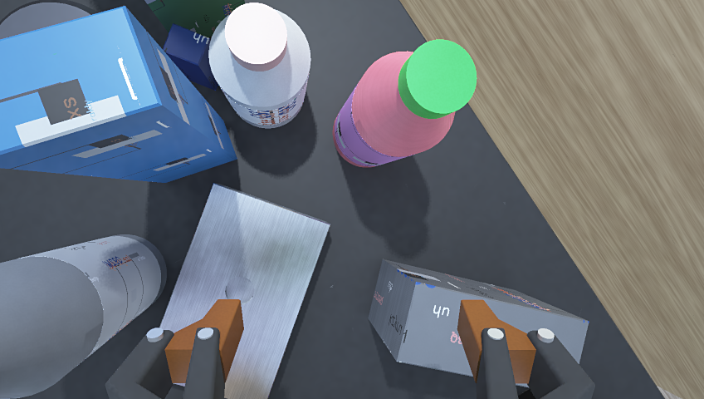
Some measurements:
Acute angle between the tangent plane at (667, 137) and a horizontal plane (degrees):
90 deg
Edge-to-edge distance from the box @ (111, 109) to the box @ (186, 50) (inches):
1 inch
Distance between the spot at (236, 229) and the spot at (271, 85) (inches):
4 inches
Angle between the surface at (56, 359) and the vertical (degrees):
24 deg
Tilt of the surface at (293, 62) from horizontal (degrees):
56 deg
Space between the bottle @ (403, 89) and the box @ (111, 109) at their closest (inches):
3 inches
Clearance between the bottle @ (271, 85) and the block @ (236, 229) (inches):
2 inches
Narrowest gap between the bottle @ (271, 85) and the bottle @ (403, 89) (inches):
1 inch
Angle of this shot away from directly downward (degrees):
9 deg
